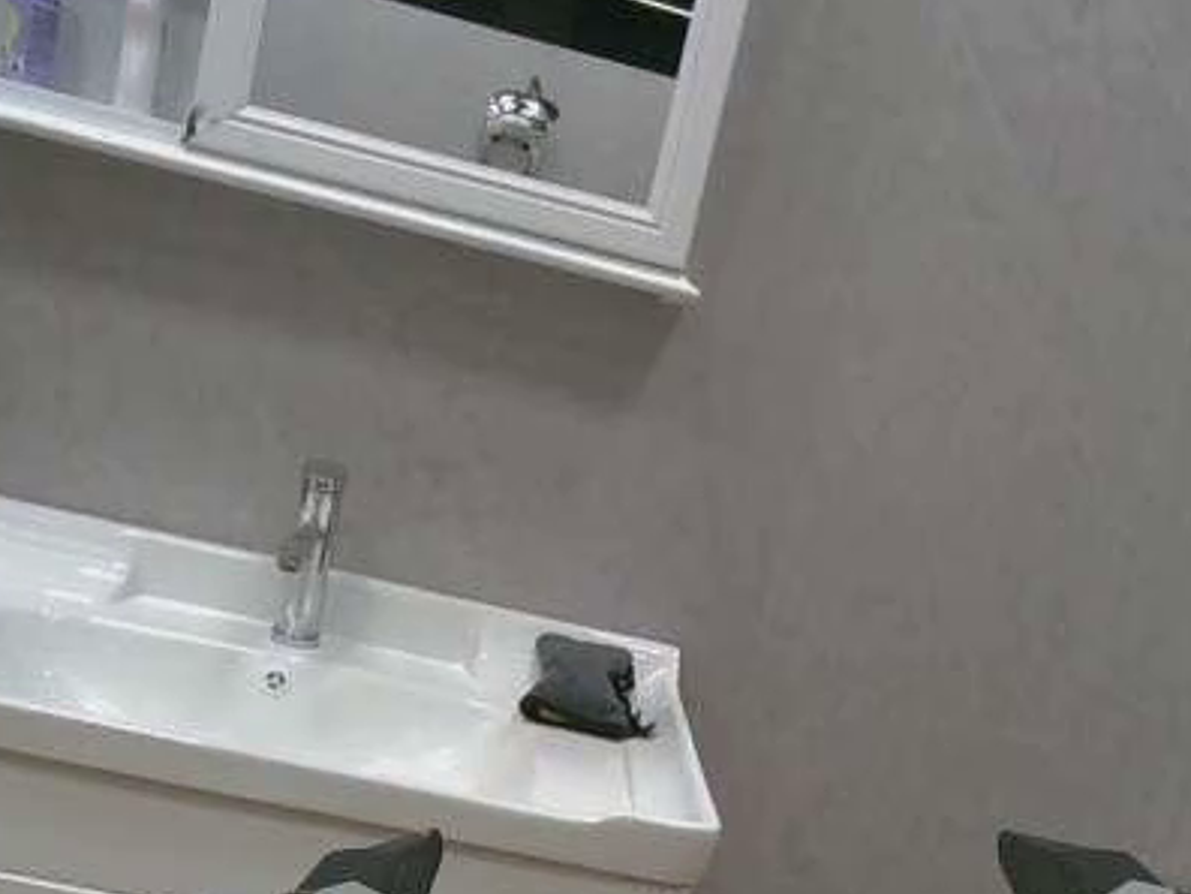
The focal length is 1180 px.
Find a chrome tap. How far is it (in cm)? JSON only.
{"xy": [323, 483], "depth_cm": 118.2}
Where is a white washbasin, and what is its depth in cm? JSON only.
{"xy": [1, 621], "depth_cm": 109.8}
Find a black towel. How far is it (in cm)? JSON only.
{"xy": [581, 693], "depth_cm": 116.3}
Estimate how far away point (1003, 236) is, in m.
1.286
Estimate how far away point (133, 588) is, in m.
1.236
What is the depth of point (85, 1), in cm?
116.2
